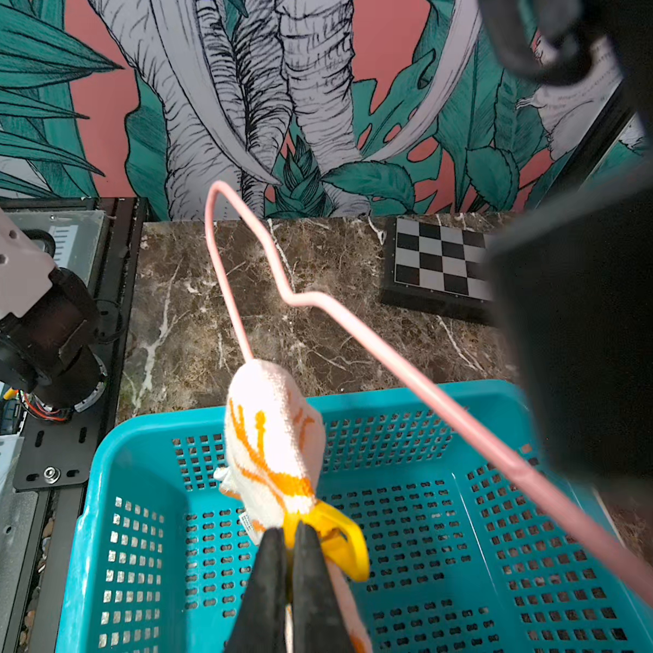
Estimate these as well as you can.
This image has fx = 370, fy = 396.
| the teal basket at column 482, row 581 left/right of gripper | right |
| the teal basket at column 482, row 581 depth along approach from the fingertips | 133 millimetres |
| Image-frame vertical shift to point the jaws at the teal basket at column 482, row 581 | down |
